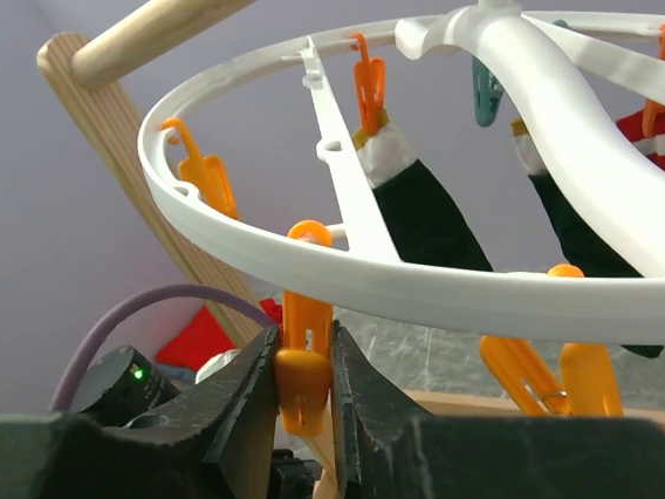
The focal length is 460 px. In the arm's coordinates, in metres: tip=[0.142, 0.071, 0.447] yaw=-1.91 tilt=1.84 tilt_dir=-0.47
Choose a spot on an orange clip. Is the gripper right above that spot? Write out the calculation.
Orange clip: at (302, 360)
Spot straight below the gripper: (303, 335)
Error right in the image ~ 0.001 m
Error up in the image ~ -0.015 m
Image right, in the arm's axes = (cos(yaw), sin(yaw)) = (cos(-1.91), sin(-1.91)) = (-0.333, -0.943)
Image up, in the arm's axes = (-sin(yaw), cos(yaw)) = (0.943, -0.333)
Move = error right * image right + error up * image up = 0.001 * (-0.333, -0.943) + (-0.015) * (0.943, -0.333) = (-0.014, 0.004) m
New position = tip + move = (0.142, 0.071) + (-0.014, 0.004) = (0.128, 0.075) m
Distance to move = sqrt((-0.014)**2 + 0.004**2) = 0.015 m
Lined up (within 0.02 m)? 0.015 < 0.02, so yes
